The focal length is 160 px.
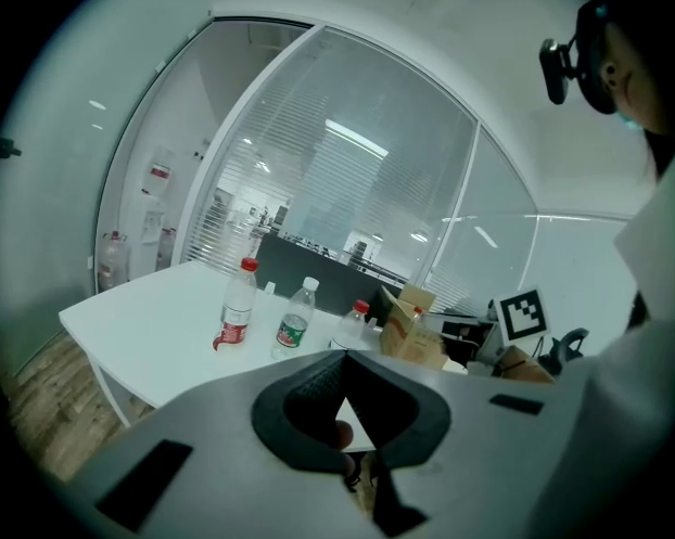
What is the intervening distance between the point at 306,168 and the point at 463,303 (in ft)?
4.307

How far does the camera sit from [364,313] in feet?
1.167

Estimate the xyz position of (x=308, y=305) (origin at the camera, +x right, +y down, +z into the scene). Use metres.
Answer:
(-0.064, 0.080, 0.360)

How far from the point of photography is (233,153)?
0.597 metres

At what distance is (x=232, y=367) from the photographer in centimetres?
29.1

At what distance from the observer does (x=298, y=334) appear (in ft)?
1.169

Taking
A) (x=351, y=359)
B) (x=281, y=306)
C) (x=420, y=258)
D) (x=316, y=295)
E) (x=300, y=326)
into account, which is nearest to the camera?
(x=351, y=359)

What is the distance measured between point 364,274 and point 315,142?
2.229 ft

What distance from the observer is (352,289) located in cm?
78.5

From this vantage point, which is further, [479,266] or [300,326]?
[479,266]

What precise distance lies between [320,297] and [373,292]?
267mm

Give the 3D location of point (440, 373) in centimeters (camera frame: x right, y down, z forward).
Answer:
(5.1, 5.3, 6.6)

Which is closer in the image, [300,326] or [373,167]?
[300,326]

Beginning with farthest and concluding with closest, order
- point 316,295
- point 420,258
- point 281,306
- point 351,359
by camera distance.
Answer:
point 420,258 > point 316,295 > point 281,306 > point 351,359

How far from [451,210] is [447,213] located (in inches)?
1.23

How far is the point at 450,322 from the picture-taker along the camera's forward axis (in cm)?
20.9

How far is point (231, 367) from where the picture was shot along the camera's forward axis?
0.949ft

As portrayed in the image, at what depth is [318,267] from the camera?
73.0 cm

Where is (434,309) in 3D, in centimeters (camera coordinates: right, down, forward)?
(62.4, 26.1, 94.4)

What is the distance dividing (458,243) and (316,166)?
937mm

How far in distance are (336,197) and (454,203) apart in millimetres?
718

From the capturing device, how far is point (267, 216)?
0.701m

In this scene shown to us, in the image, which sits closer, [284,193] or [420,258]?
[284,193]
